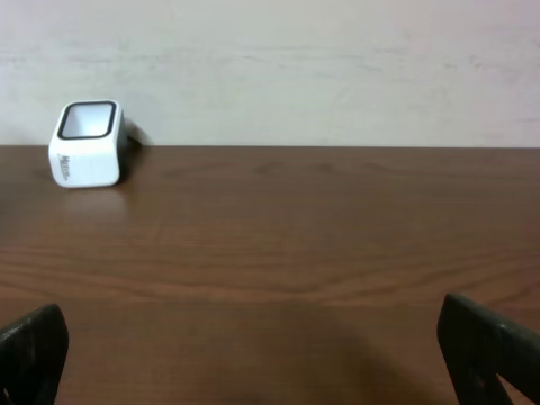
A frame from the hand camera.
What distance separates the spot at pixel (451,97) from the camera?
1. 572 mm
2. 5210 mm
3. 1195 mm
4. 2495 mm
1. 572 mm
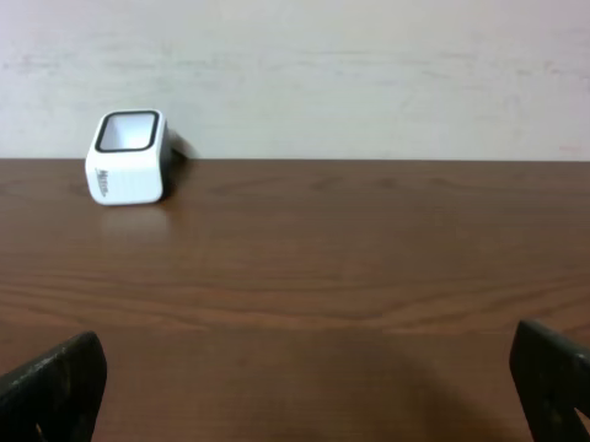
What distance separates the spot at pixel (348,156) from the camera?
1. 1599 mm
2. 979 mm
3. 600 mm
3. 600 mm
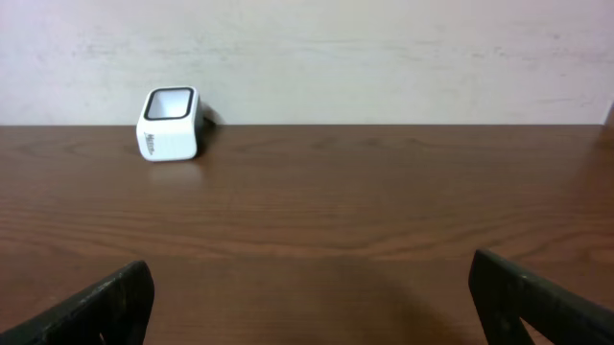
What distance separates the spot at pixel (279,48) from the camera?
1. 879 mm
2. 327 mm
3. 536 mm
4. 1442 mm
3. 536 mm
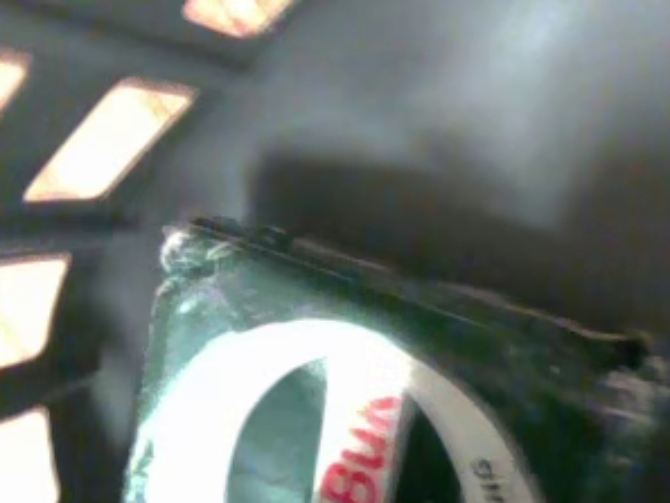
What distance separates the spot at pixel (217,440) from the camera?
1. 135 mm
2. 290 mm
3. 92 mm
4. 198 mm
3. 92 mm
